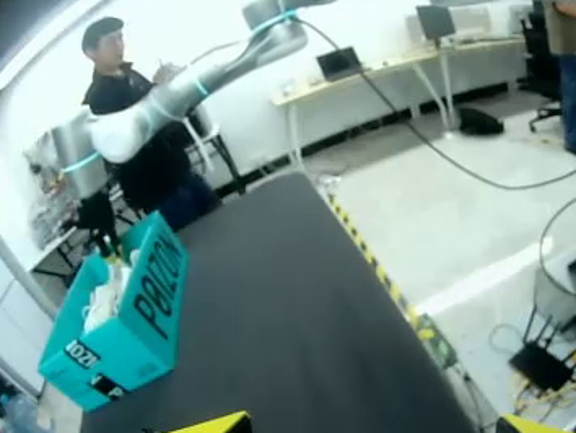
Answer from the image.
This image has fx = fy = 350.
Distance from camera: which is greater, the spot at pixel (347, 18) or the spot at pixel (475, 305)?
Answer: the spot at pixel (347, 18)
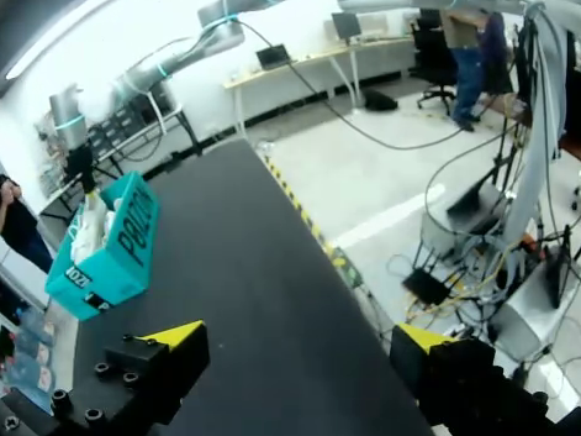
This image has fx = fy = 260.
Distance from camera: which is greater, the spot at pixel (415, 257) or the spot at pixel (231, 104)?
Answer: the spot at pixel (231, 104)
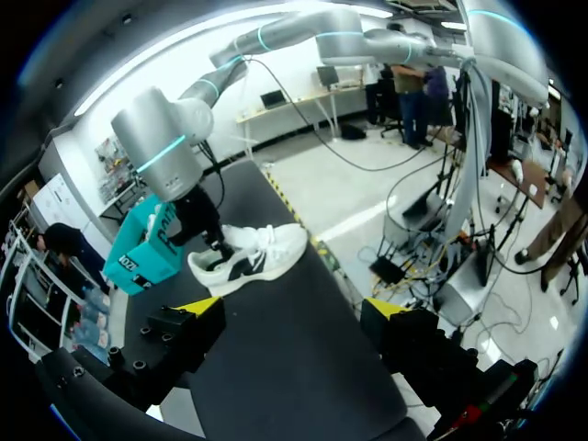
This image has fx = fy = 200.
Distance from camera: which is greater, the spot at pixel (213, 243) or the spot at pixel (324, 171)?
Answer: the spot at pixel (324, 171)
